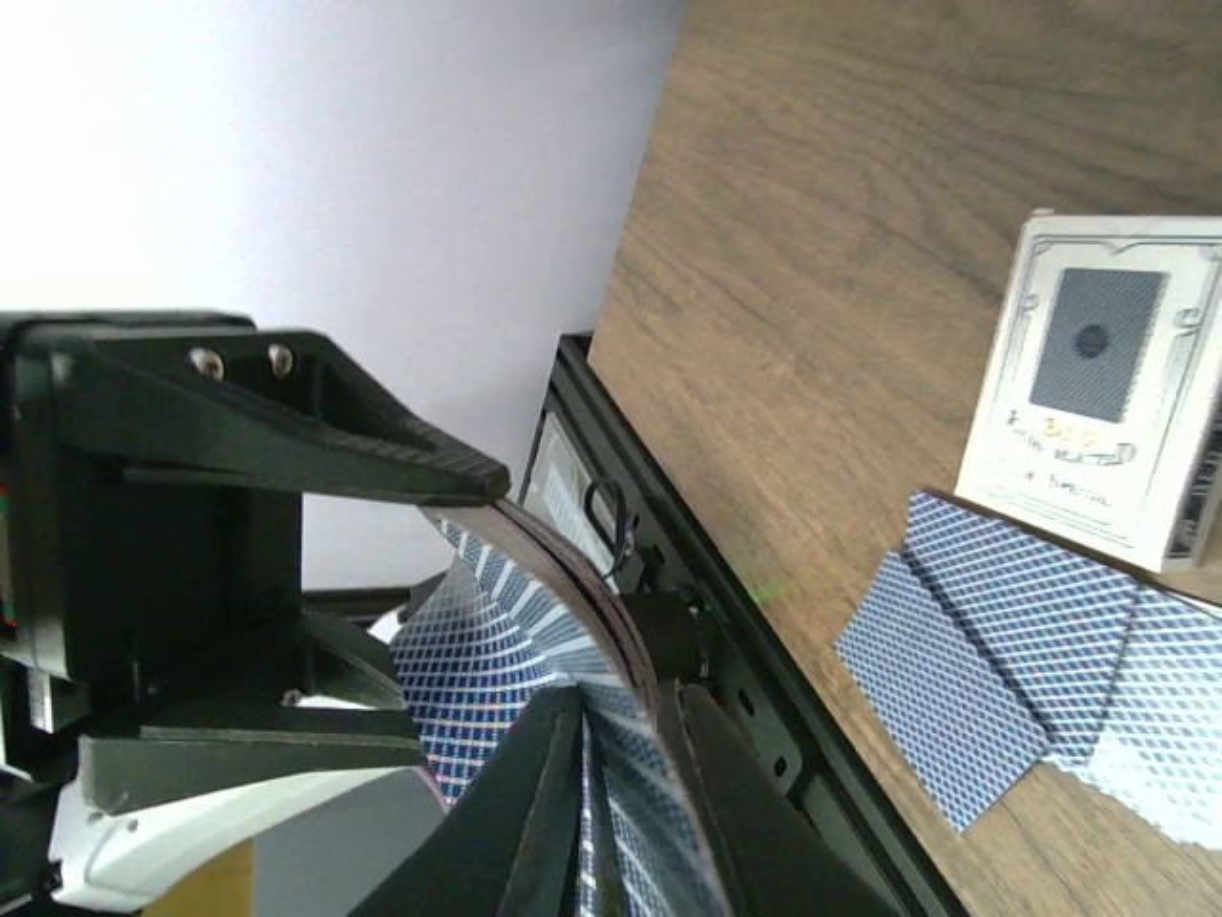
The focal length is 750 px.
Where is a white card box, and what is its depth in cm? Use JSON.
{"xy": [1096, 428], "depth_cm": 20.4}
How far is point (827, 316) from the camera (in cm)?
33.3
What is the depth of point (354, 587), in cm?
71.5
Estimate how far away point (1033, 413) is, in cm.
22.1
